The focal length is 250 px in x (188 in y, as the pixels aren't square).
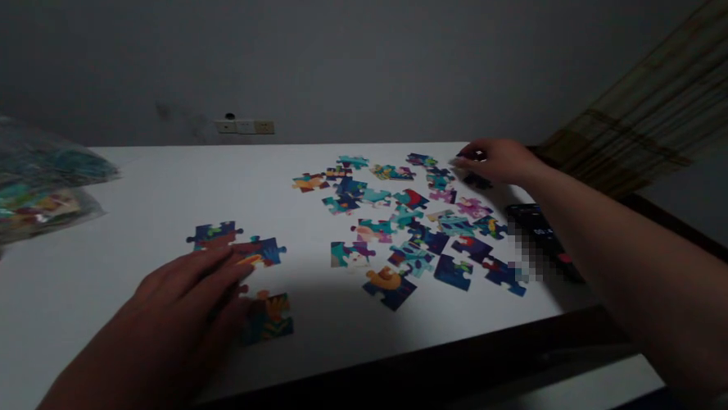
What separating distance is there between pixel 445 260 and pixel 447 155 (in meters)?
0.311

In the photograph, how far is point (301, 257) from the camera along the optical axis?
307 millimetres

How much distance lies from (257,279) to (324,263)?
75 mm

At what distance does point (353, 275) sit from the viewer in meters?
0.297

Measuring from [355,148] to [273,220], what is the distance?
0.269 m

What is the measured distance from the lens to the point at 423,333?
25.9 centimetres

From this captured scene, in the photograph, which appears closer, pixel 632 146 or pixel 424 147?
pixel 424 147

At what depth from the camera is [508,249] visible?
0.358m

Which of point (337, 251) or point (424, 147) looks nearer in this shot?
point (337, 251)

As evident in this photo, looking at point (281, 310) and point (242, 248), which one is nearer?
point (281, 310)

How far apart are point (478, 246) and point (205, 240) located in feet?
1.150

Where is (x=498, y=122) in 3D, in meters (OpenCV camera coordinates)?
(0.961, -0.778, 1.784)

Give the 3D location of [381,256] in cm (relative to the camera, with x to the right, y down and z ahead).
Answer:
(2.1, 8.4, 32.0)

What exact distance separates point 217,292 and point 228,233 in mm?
115

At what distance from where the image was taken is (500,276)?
32.4 cm

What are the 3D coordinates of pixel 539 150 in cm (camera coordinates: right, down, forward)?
(133.0, -55.3, 191.8)

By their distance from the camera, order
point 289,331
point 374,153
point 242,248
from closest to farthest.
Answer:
1. point 289,331
2. point 242,248
3. point 374,153

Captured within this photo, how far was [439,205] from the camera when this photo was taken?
40.6 centimetres

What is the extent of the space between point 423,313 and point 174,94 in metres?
1.321

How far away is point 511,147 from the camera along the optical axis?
0.382 metres

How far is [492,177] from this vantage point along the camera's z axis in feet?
1.265

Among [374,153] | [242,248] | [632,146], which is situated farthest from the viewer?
[632,146]

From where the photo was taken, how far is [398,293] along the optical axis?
11.34 inches
